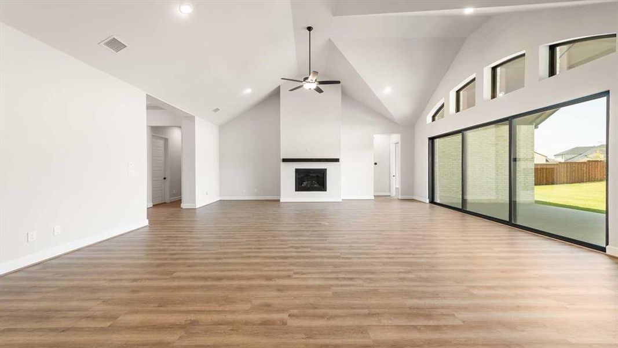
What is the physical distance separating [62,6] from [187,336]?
3687 mm

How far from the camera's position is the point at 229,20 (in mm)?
4379

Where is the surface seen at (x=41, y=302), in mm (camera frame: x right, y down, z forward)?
(-2195, 1055, 2180)

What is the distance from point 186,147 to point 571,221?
28.2ft

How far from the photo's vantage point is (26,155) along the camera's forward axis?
3.04m

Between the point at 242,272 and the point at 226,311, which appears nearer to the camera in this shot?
the point at 226,311

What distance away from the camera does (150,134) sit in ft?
26.9

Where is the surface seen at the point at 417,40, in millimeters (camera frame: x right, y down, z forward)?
(2595, -3185, 6352)

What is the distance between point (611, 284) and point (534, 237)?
1.89 meters

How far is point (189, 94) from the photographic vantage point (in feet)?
20.3

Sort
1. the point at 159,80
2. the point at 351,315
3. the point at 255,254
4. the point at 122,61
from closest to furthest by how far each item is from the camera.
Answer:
the point at 351,315
the point at 255,254
the point at 122,61
the point at 159,80

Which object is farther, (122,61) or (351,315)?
(122,61)

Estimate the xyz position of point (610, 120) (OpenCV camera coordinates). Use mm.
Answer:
(3799, -676, 3344)

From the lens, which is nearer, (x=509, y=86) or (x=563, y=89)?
(x=563, y=89)

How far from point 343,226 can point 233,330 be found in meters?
3.51

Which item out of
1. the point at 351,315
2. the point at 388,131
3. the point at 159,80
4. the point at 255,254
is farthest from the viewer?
the point at 388,131

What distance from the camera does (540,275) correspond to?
270 centimetres

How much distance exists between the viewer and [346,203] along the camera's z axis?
28.2ft

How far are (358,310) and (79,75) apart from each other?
15.4ft

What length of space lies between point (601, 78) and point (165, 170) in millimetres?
10410

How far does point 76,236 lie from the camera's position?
3.71 m

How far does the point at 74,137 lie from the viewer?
3.68m

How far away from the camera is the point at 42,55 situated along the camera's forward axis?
3232 millimetres
